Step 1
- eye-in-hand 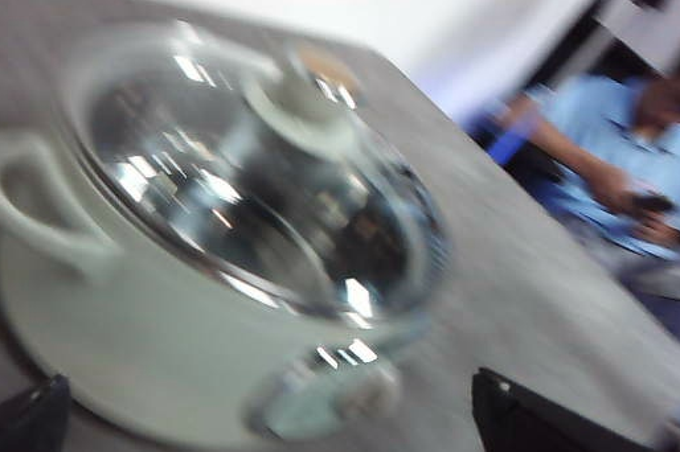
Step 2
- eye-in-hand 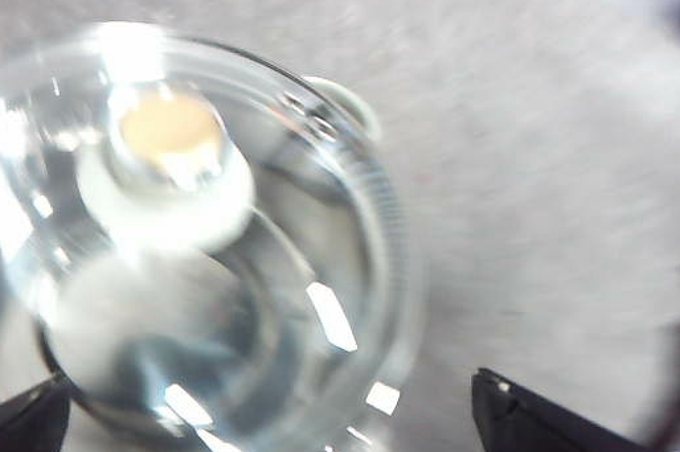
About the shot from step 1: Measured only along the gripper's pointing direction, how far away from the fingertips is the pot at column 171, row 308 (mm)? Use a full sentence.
Along the gripper's pointing direction, the pot at column 171, row 308 lies ahead of the fingertips by 115 millimetres.
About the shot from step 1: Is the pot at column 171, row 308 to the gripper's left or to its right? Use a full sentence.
In the photo, the pot at column 171, row 308 is found to the left of the gripper.
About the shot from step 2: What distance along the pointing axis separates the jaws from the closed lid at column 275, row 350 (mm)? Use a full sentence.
Only counting the approach direction, the closed lid at column 275, row 350 is forward of the fingertip plane by 213 millimetres.
